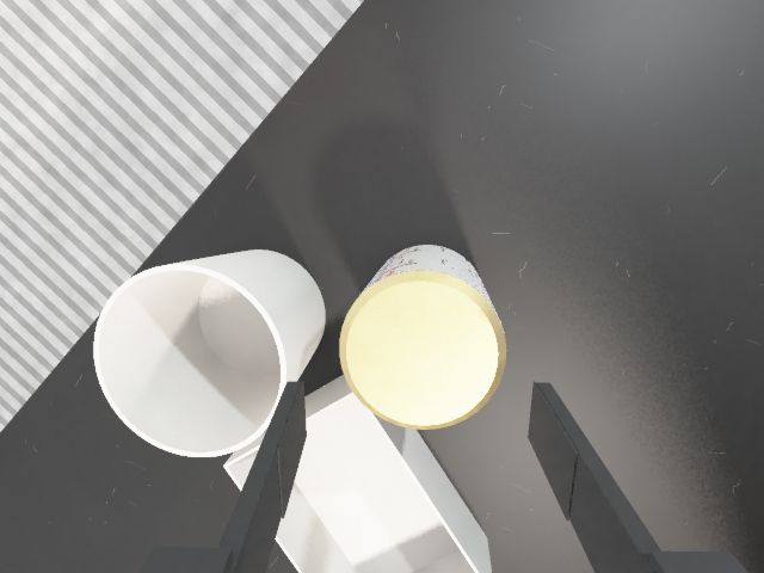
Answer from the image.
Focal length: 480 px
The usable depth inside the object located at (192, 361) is 93 mm.
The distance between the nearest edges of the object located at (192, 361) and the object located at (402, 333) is 27 mm.
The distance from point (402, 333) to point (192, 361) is 168 mm.
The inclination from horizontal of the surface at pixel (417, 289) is 0 deg.
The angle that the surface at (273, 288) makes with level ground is 87 deg.
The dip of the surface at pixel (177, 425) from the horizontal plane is 88 deg.
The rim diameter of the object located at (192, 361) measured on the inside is 93 mm.
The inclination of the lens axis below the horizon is 77 deg.
